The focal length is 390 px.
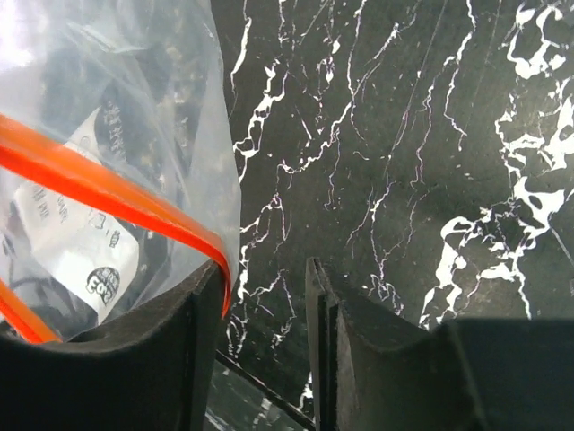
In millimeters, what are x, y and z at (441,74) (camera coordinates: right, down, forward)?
(103, -94, 258)

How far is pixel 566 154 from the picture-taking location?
226mm

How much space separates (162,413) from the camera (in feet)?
0.258

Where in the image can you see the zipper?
(101, 193)

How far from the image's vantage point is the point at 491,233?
0.821ft

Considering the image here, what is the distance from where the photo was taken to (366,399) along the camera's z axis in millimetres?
65

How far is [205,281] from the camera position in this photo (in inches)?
4.91

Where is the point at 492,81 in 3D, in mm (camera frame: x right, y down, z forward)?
(129, -84, 242)

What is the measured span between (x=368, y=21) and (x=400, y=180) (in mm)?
117

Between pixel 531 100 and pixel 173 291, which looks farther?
pixel 531 100

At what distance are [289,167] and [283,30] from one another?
0.368ft

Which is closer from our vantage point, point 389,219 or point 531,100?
point 531,100

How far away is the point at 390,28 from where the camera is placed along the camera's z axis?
0.274 m

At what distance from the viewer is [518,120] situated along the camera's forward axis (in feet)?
0.777

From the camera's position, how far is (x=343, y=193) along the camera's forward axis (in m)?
0.305

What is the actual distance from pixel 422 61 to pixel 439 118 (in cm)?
4.1

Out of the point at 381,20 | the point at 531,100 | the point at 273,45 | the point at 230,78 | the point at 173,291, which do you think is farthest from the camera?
the point at 230,78

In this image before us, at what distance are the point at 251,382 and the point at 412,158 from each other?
0.259m
